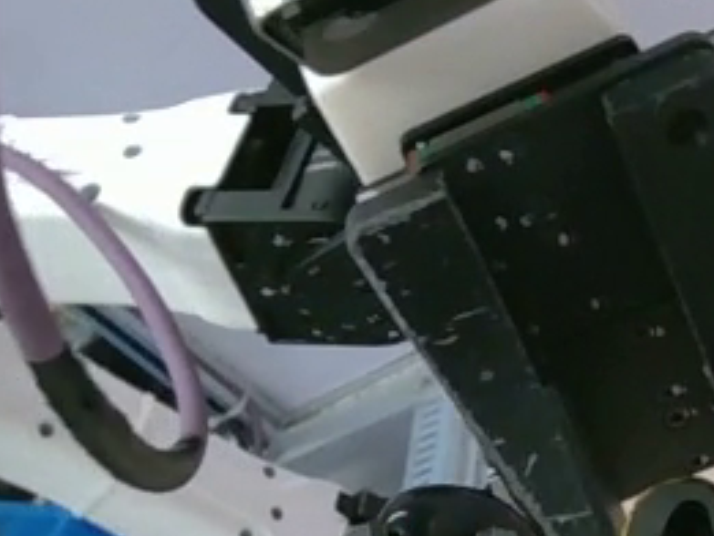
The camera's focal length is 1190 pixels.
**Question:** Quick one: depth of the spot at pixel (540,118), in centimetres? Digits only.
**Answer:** 21.6

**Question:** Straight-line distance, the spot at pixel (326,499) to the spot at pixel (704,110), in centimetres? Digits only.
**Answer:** 41.1

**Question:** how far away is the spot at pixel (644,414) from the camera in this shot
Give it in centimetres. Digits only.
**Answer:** 24.6

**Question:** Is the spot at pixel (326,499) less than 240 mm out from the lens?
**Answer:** no

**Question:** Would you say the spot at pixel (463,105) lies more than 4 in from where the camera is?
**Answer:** yes

